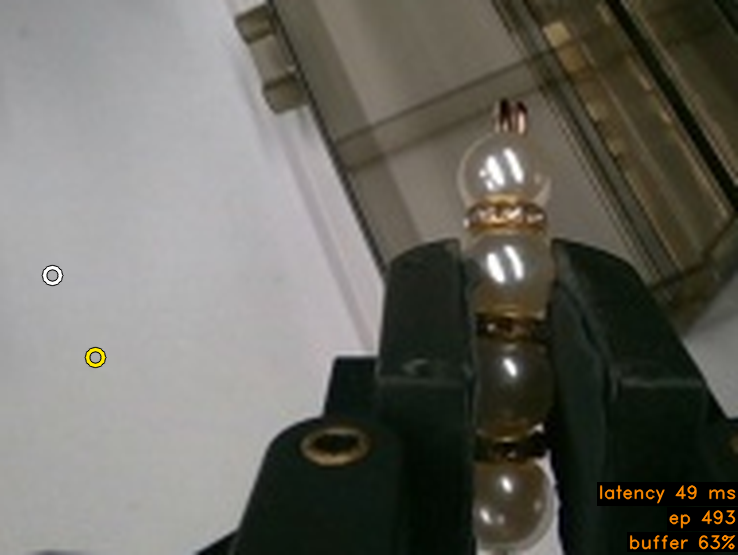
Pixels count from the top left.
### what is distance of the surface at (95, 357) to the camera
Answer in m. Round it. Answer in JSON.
{"result_m": 0.24}

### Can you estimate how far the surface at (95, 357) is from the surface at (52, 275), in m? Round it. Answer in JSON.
{"result_m": 0.03}

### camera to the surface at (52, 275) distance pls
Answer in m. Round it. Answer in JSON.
{"result_m": 0.25}

